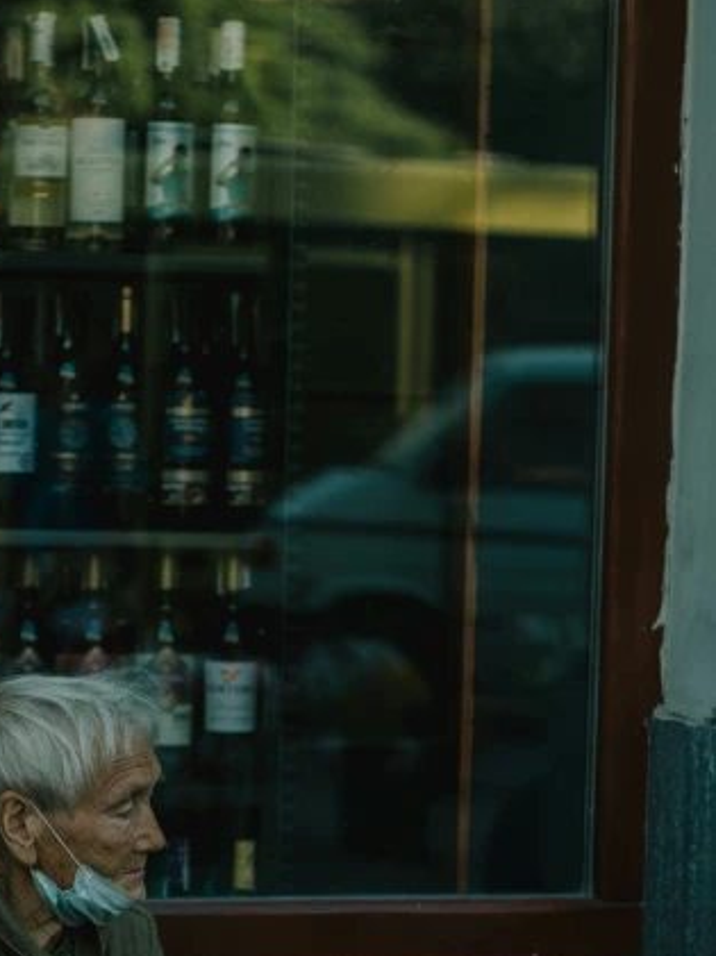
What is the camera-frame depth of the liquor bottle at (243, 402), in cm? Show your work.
Opposite edges: (243, 295), (242, 513)
Actual size across the view ≈ 39.6 cm
Size in the image = √((243 - 242)² + (513 - 295)²) = 218 px
Focal length ≈ 5390 px
Distance from the camera = focal length × actual size / size in the image = 5390 × 39.6 / 218 = 979.1 cm
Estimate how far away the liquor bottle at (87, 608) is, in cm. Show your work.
Opposite edges: (90, 554), (88, 674)
Actual size across the view ≈ 21.9 cm
Size in the image = √((90 - 88)² + (674 - 554)²) = 120 px
Distance from the camera = focal length × actual size / size in the image = 5390 × 21.9 / 120 = 983.7 cm
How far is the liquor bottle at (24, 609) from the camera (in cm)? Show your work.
Opposite edges: (34, 556), (14, 676)
Actual size across the view ≈ 22.0 cm
Size in the image = √((34 - 14)² + (676 - 556)²) = 122 px
Distance from the camera = focal length × actual size / size in the image = 5390 × 22.0 / 122 = 972.0 cm
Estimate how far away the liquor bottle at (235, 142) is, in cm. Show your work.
Opposite edges: (238, 19), (230, 240)
Actual size across the view ≈ 39.8 cm
Size in the image = √((238 - 230)² + (240 - 19)²) = 221 px
Distance from the camera = focal length × actual size / size in the image = 5390 × 39.8 / 221 = 970.7 cm
